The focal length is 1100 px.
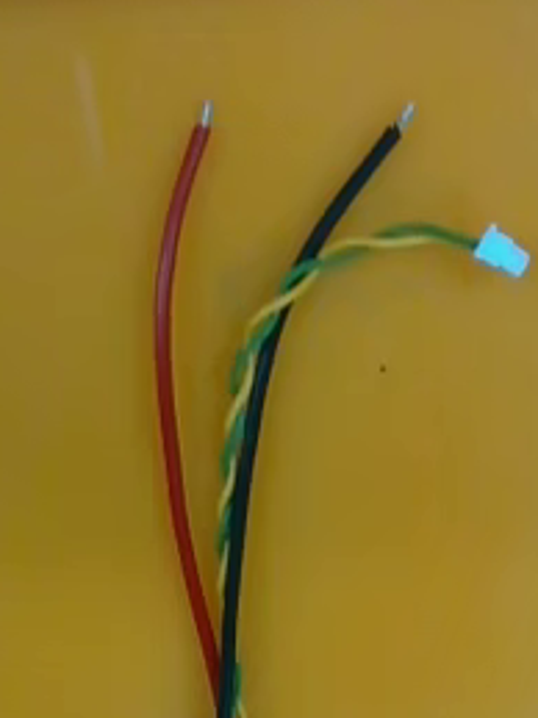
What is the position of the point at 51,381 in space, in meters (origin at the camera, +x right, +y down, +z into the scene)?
(-0.027, 0.003, 0.135)

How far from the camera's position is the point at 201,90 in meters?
0.13

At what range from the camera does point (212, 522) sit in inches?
5.41

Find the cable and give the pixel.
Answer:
[231,705]

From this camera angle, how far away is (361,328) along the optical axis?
0.441 feet

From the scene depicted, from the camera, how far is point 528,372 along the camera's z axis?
135 mm

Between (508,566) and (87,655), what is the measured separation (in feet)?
0.18

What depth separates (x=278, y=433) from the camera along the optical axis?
0.14 meters

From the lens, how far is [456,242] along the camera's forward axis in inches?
5.19

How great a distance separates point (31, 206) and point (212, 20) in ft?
0.10

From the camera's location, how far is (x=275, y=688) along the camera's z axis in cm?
14.1

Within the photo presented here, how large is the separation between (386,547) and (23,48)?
2.89 inches

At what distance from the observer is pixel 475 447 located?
0.14m

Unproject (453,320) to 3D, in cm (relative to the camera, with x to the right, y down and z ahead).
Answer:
(2.2, -0.4, 13.4)
